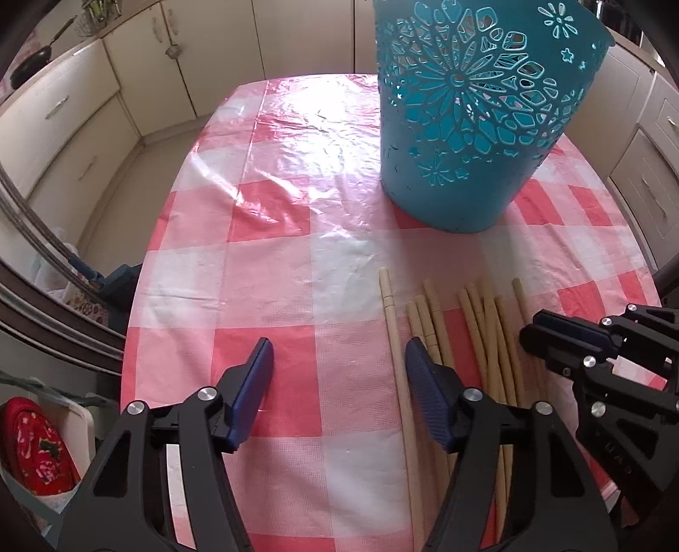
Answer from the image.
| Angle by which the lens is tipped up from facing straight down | 28 degrees |
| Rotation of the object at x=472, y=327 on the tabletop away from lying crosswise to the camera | 84 degrees |
